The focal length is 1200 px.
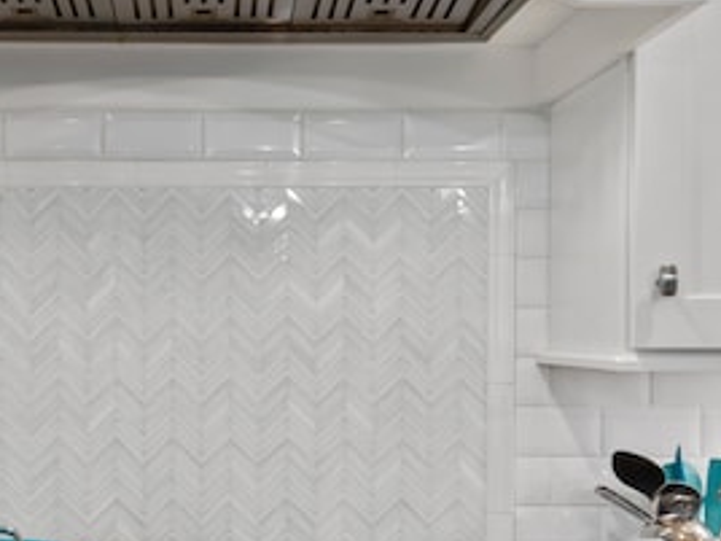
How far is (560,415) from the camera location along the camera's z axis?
2084 mm

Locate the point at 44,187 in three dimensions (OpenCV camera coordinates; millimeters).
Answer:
(-532, -142, 1984)

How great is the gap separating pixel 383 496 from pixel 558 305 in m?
0.43

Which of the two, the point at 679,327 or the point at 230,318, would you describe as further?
the point at 230,318

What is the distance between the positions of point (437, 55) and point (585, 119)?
0.30 meters

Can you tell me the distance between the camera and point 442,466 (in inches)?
81.1

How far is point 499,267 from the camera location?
81.8 inches

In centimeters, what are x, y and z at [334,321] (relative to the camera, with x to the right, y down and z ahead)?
(-4, 9, 204)

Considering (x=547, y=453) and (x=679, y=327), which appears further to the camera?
(x=547, y=453)

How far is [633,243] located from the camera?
171cm

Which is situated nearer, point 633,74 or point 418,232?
point 633,74

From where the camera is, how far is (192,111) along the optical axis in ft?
6.63

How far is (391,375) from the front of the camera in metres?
2.05

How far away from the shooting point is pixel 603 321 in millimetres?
1797

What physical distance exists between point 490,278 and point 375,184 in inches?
9.9

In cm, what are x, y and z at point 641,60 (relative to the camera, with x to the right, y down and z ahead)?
(37, -28, 172)

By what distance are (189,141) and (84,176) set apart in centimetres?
19

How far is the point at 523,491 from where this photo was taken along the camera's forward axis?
6.78 feet

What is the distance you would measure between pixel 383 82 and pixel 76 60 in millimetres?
515

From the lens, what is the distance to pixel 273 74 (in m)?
2.03

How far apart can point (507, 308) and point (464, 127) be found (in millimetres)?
312
